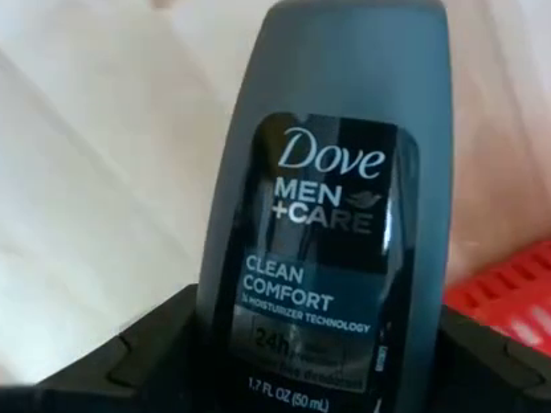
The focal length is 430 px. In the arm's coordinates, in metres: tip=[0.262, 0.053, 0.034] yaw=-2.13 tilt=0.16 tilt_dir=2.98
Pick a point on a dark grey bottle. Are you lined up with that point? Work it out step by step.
Dark grey bottle: at (326, 249)
Where the gripper would land: (278, 211)
Offset right in the image: about -0.002 m
Offset up in the image: about 0.034 m (as if seen from straight overhead; perspective puts the point's pixel below the landing spot)
Image right, in the arm's axes = (cos(yaw), sin(yaw)) = (cos(-2.13), sin(-2.13)) = (-0.531, -0.848)
Image up, in the arm's axes = (-sin(yaw), cos(yaw)) = (0.848, -0.531)
Move = offset right * image right + offset up * image up = -0.002 * (-0.531, -0.848) + 0.034 * (0.848, -0.531) = (0.030, -0.016) m
Goal = tip + move = (0.262, 0.053) + (0.030, -0.016) = (0.292, 0.037) m
Distance to move = sqrt(0.030^2 + (-0.016)^2) = 0.034 m
Lined up (within 0.02 m)? 0.034 >= 0.02, so no
